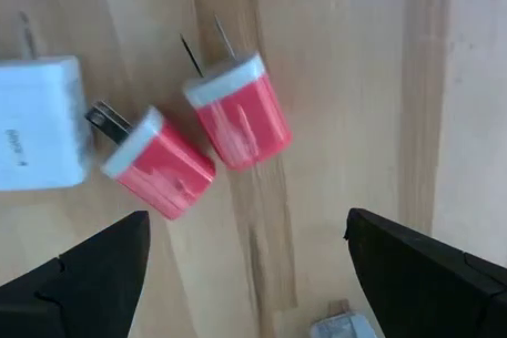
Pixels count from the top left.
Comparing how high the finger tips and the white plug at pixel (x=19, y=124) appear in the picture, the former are lower.
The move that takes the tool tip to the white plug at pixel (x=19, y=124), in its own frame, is 8.2 cm to the left, 2.6 cm up and 2.8 cm forward.
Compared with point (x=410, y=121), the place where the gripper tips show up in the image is lower.
